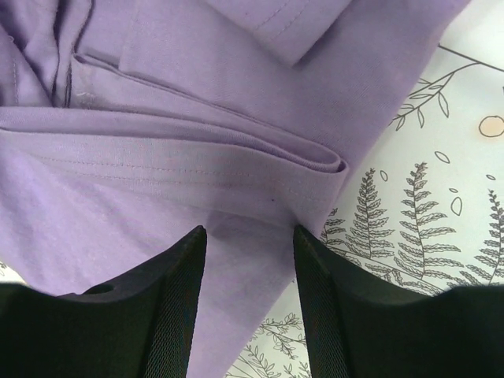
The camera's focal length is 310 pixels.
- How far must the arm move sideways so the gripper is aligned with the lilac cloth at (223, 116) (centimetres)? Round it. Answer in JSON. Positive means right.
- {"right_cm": -1}
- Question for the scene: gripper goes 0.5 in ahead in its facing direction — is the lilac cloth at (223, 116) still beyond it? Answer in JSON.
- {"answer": true}
